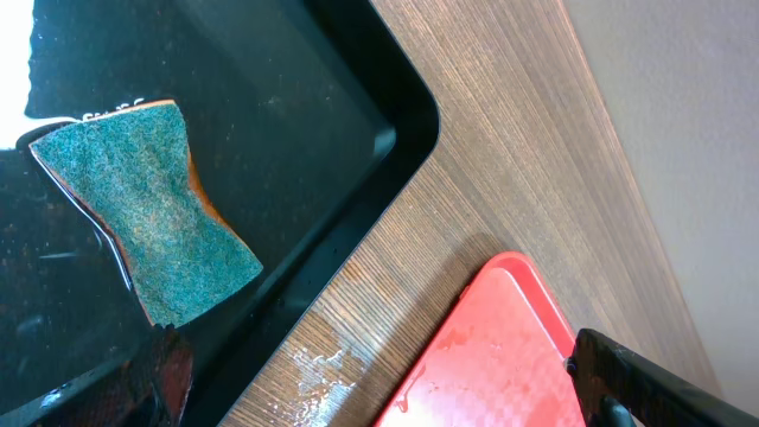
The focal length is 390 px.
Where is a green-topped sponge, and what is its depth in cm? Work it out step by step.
Position in the image: (116, 159)
Edges: (97, 118), (215, 304)
Size in pixels = √((215 - 97)² + (304 - 118)²) = 220 px
True size ≈ 8.7 cm
Distance = focal length · true size / size in pixels = 390 · 8.7 / 220 = 15.4 cm
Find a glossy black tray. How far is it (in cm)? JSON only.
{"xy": [288, 76], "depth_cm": 21.6}
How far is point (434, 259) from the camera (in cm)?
28.7
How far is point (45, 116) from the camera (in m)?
0.158
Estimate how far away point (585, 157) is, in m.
0.408
